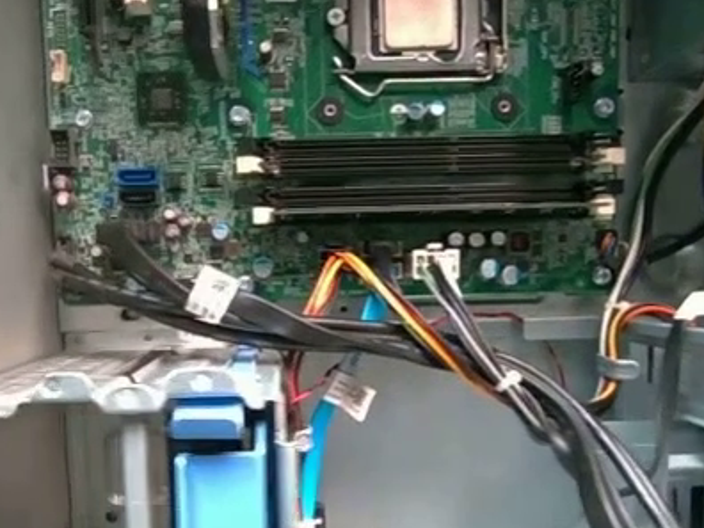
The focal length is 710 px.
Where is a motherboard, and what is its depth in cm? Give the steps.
Position in the image: (281, 91)
Endpoints: (48, 107), (619, 107)
Size in the image = 619 - 48 = 571 px
Real size ~ 24.5 cm
Depth = focal length * real size / size in the image = 710 * 24.5 / 571 = 30.5 cm
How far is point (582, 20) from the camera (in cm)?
30.0
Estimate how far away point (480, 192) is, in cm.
30.0
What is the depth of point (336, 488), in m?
0.339
